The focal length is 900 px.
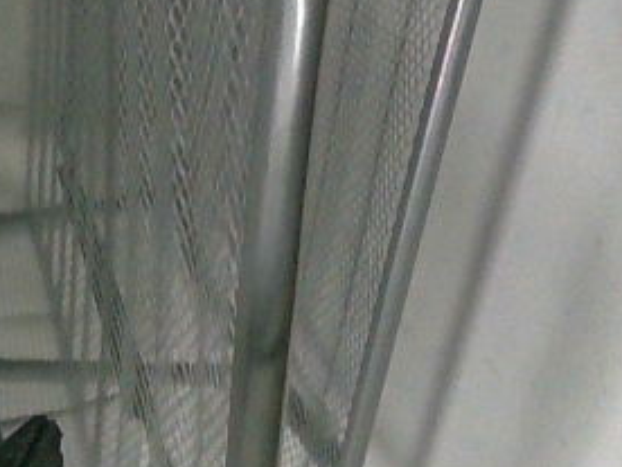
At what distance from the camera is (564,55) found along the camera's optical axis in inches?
8.78

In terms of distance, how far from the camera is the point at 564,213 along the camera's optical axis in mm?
225

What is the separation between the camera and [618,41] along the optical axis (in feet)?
0.674

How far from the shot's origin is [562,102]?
22.5 centimetres

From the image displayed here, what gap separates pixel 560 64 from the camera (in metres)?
0.225

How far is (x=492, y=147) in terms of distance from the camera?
9.95 inches

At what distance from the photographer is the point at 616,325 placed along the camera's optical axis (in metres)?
0.210

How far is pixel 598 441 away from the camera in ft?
0.712

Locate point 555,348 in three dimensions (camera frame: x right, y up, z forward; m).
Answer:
(0.063, -0.030, 0.231)

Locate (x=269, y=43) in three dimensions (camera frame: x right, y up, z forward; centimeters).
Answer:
(-0.4, 2.0, 9.7)

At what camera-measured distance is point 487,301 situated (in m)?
0.258

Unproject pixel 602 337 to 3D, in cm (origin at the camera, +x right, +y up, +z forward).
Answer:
(7.0, -2.5, 21.4)
